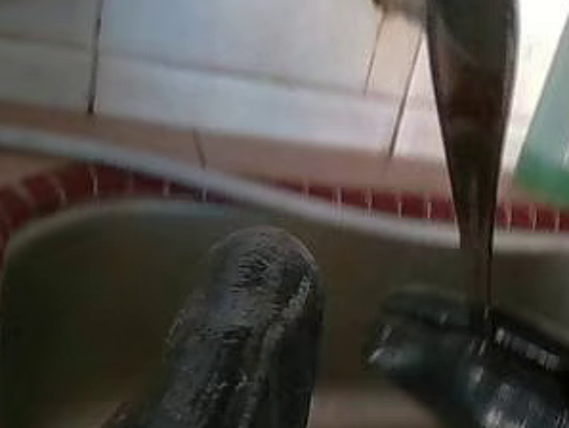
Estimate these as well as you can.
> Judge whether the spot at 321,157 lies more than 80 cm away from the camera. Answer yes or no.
No
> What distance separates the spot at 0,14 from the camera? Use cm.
43.3 cm
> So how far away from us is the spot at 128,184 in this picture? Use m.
0.401 m
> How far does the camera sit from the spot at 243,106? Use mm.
485 mm
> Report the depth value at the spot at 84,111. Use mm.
464 mm
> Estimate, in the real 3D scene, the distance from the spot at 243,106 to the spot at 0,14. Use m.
0.138 m
